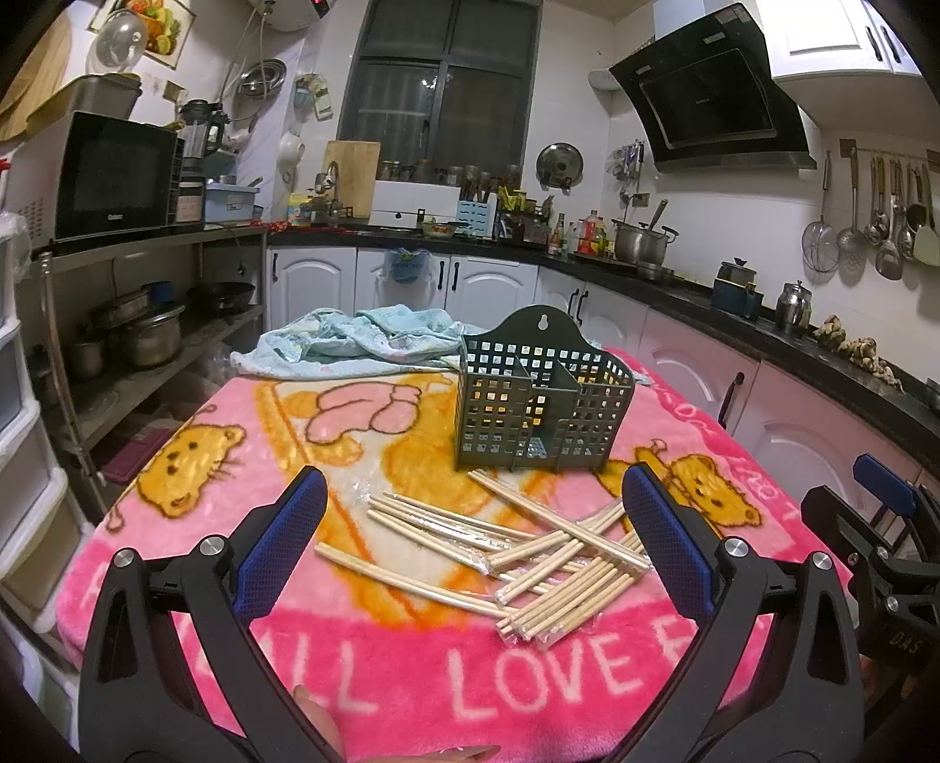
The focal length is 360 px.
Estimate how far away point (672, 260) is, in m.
1.42
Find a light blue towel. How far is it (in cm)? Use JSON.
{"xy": [328, 343], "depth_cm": 54.5}
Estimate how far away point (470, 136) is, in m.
1.88
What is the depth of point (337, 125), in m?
1.64
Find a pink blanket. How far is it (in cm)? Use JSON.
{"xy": [409, 677], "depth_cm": 15.6}
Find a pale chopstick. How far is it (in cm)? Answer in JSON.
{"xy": [500, 488], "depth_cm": 32.6}
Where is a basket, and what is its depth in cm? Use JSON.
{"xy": [559, 395], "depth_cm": 34.1}
